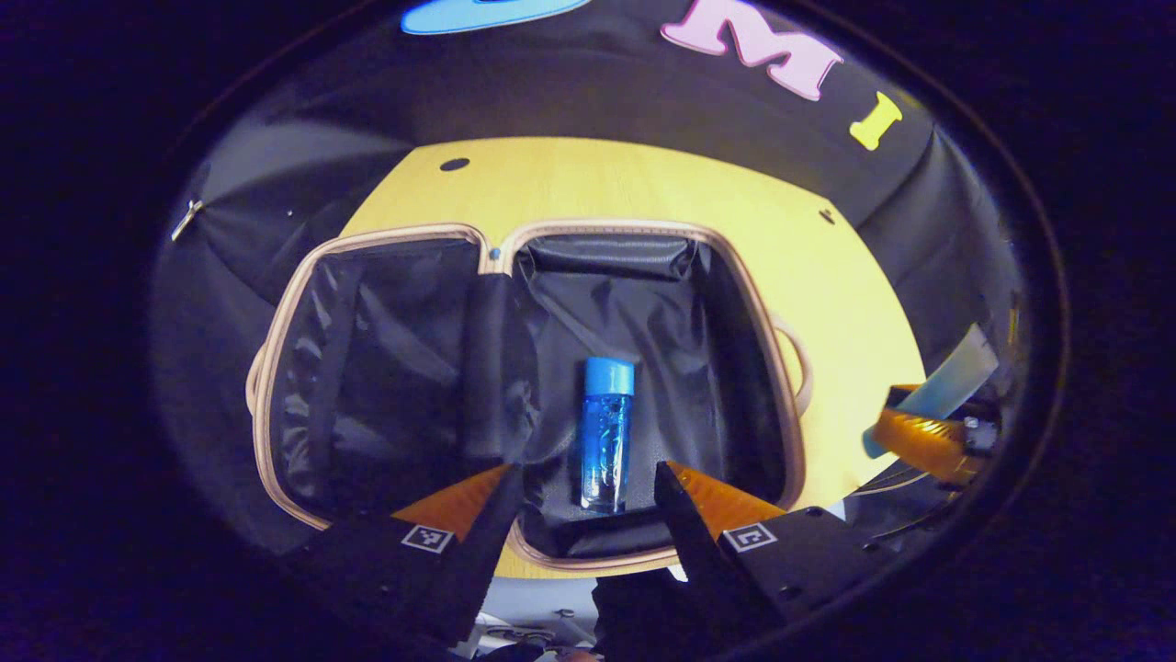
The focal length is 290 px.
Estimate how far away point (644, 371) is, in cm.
25.3
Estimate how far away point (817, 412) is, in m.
0.263
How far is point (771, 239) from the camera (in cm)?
39.7
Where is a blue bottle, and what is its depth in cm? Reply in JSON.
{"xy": [606, 432], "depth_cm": 21.0}
